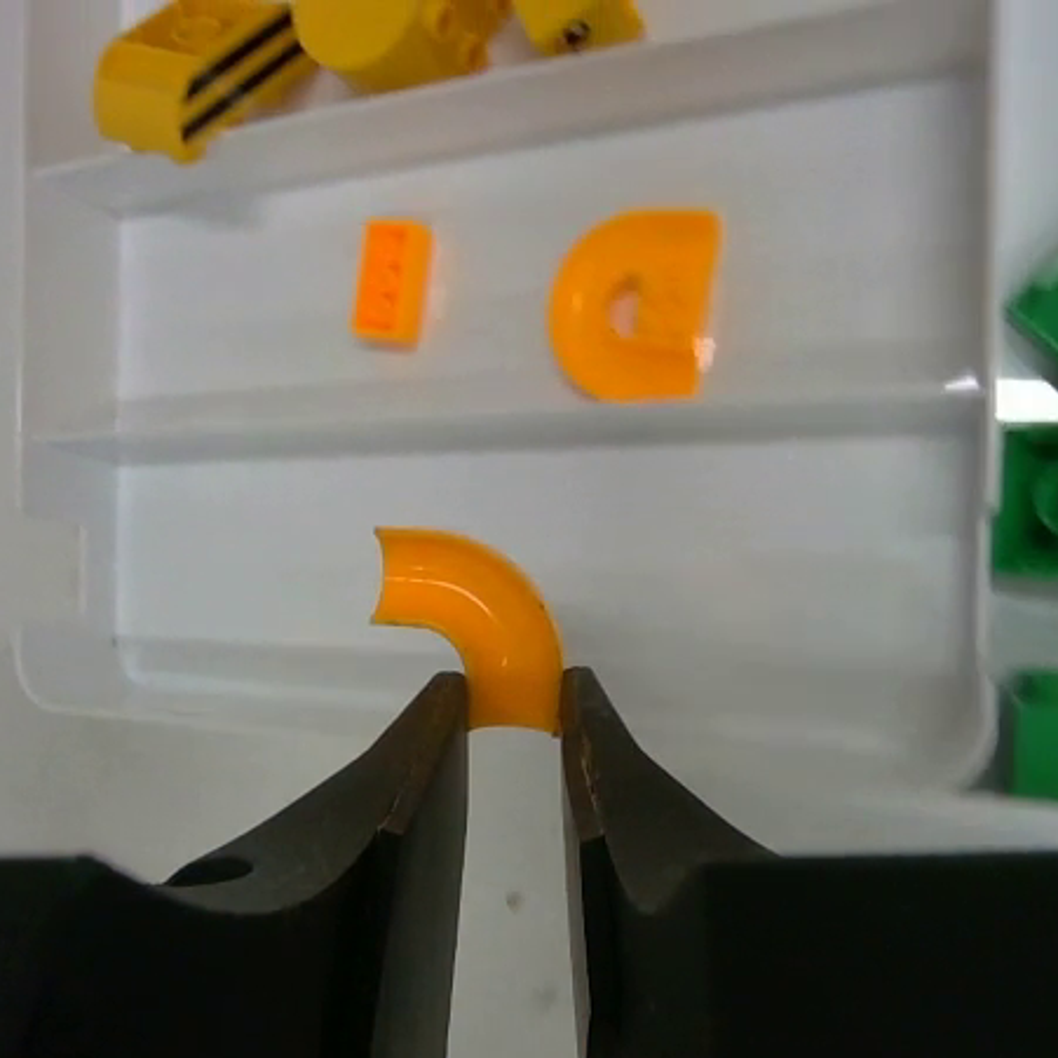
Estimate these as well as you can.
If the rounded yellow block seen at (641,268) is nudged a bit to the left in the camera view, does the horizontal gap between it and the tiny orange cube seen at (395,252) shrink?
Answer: yes
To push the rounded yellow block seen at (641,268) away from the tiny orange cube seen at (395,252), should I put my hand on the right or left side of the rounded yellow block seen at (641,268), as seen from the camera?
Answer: left
